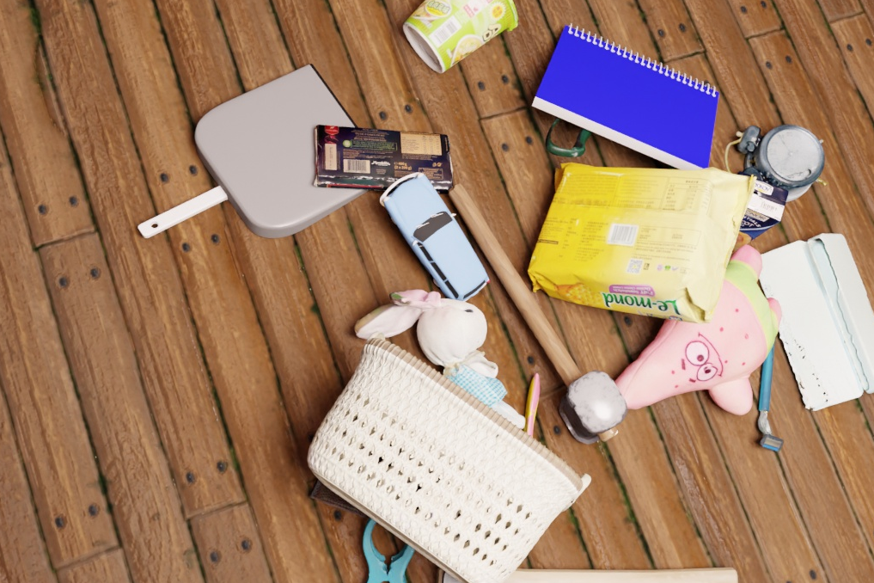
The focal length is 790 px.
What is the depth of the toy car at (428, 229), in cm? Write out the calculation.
Opposite edges: (397, 179), (475, 295)
Real size ~ 15.1 cm
Apparent size = sqrt((475 - 397)**2 + (295 - 179)**2) = 140 px
Distance = focal length * real size / apparent size = 790 * 15.1 / 140 = 85.2 cm
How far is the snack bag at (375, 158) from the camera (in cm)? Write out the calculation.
Opposite edges: (315, 155), (451, 163)
Real size ~ 15.5 cm
Apparent size = sqrt((451 - 315)**2 + (163 - 155)**2) = 136 px
Distance = focal length * real size / apparent size = 790 * 15.5 / 136 = 90.0 cm
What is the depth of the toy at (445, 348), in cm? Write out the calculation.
Opposite edges: (354, 327), (526, 425)
Real size ~ 20.9 cm
Apparent size = sqrt((526 - 354)**2 + (425 - 327)**2) = 198 px
Distance = focal length * real size / apparent size = 790 * 20.9 / 198 = 83.4 cm
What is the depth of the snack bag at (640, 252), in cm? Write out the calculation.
Opposite edges: (535, 243), (735, 243)
Real size ~ 21.2 cm
Apparent size = 735 - 535 = 200 px
Distance = focal length * real size / apparent size = 790 * 21.2 / 200 = 83.7 cm
